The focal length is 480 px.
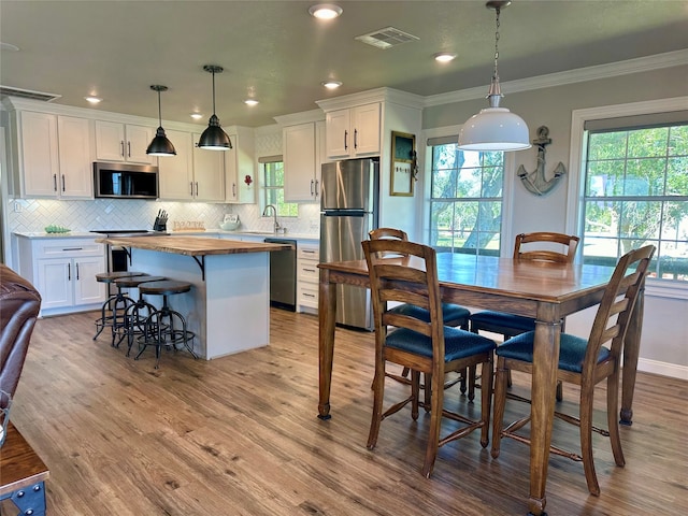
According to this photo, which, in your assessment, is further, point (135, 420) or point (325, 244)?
point (325, 244)

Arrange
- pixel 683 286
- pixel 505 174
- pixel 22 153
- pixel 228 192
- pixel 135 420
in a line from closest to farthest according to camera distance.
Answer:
pixel 135 420 → pixel 683 286 → pixel 505 174 → pixel 22 153 → pixel 228 192

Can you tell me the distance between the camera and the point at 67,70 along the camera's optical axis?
4.02 m

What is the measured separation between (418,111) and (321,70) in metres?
1.42

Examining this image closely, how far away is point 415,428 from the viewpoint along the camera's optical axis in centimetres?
272

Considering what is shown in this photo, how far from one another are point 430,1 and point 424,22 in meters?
0.28

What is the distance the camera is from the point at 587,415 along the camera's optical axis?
2.08 metres

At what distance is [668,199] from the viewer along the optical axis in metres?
3.63

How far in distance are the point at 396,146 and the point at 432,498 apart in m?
3.46

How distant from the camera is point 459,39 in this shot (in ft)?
10.5

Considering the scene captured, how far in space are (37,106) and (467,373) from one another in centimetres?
527

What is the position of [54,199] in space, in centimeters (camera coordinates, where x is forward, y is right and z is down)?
(560, -338, -68)

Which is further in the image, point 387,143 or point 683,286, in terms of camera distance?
point 387,143

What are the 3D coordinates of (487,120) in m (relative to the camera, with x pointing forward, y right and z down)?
(2.53, 0.75, -0.72)

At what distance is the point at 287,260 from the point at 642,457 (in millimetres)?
4156

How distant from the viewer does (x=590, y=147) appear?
403cm

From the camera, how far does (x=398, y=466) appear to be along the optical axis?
7.58 feet

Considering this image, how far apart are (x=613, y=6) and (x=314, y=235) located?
4.03m

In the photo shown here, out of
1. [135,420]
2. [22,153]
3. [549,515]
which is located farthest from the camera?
[22,153]

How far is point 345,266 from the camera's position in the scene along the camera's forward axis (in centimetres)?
268

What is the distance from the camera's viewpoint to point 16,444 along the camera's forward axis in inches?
48.7

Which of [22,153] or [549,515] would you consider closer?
[549,515]

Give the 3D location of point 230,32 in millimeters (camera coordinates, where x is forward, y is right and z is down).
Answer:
(3119, -737, -1463)
